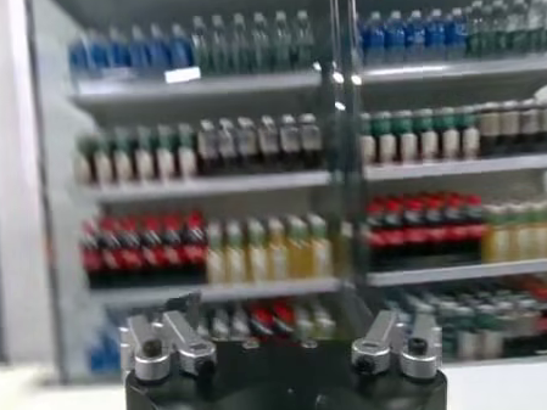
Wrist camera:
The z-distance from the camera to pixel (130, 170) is 134.8 centimeters.
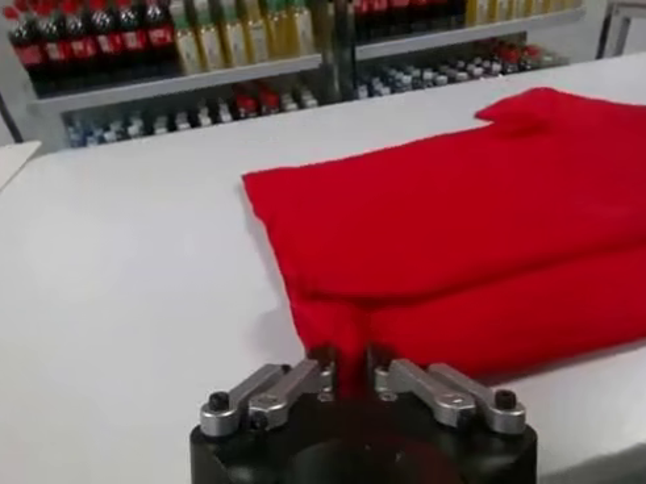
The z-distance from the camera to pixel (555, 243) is 31.3 centimeters.
